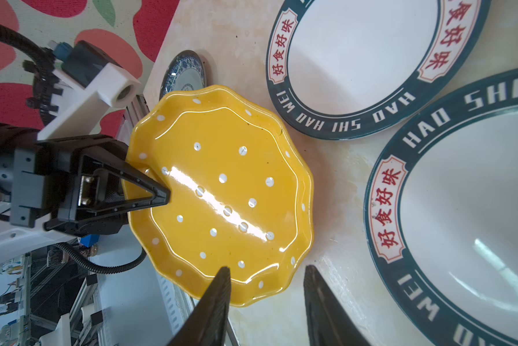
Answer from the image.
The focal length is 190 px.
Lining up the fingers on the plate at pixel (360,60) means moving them 9 cm to the right and 9 cm up.
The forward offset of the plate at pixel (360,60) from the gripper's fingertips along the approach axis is 15 cm.
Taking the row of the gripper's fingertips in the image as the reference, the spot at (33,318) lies below it.
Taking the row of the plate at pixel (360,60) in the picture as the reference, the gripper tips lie below it.
